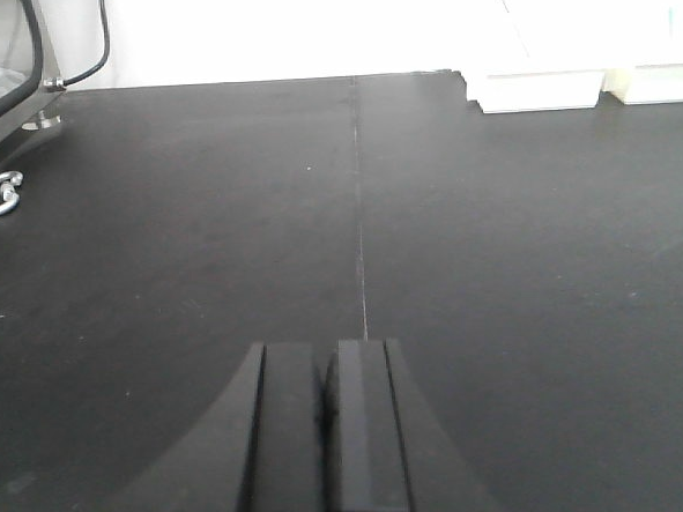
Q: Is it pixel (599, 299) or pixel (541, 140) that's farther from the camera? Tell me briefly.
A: Farther: pixel (541, 140)
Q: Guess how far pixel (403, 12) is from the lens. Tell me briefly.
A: Its depth is about 84.0 cm.
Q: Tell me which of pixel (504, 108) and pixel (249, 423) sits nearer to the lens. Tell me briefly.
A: Pretty sure it's pixel (249, 423).
